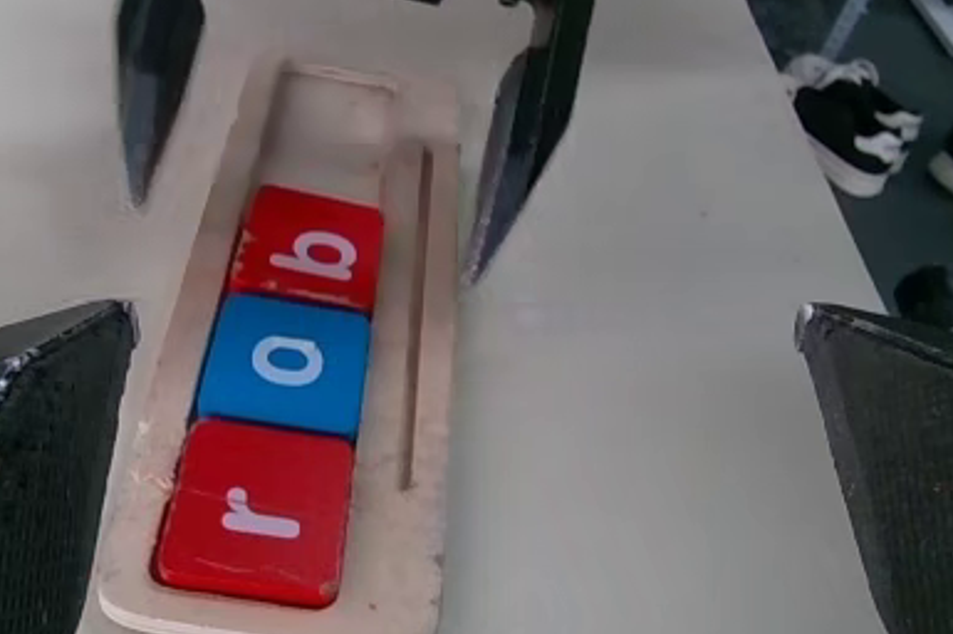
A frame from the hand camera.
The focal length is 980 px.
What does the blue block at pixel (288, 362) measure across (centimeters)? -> It's about 3.2 cm across.
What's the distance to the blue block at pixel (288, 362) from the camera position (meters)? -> I'd estimate 0.199 m.
